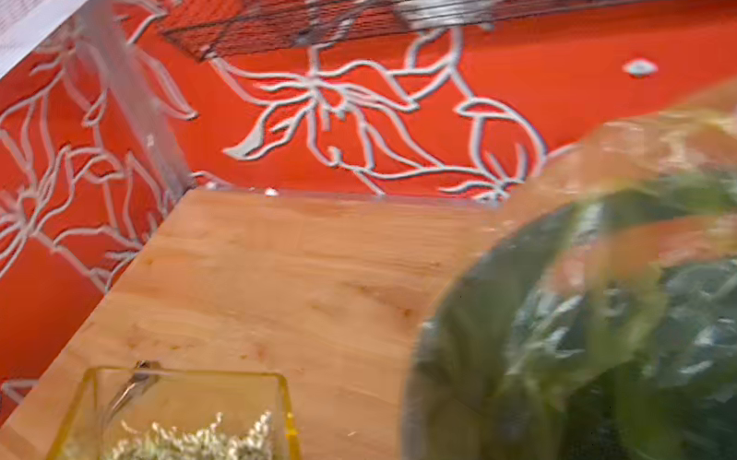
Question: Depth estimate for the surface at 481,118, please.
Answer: Approx. 732 millimetres.

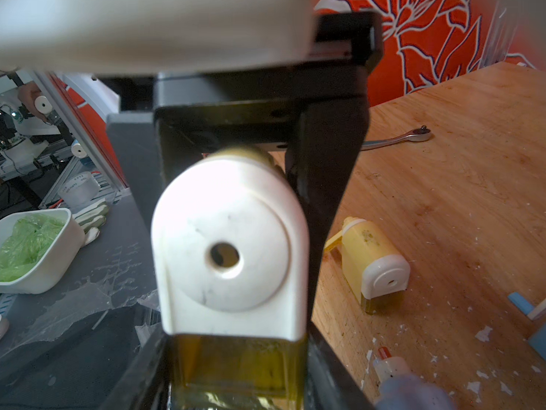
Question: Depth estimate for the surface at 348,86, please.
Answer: Approx. 72 millimetres.

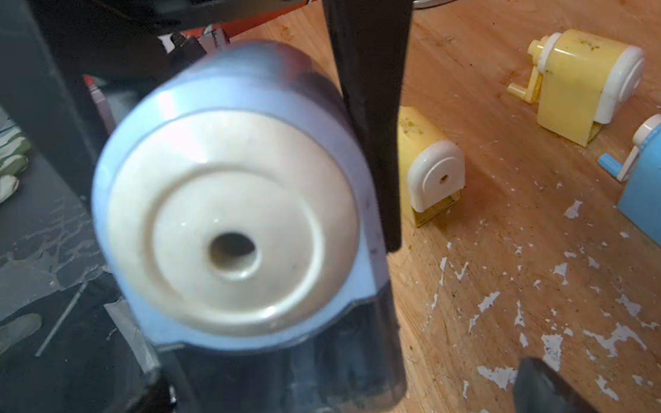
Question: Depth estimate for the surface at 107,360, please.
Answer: Approx. 364 millimetres.

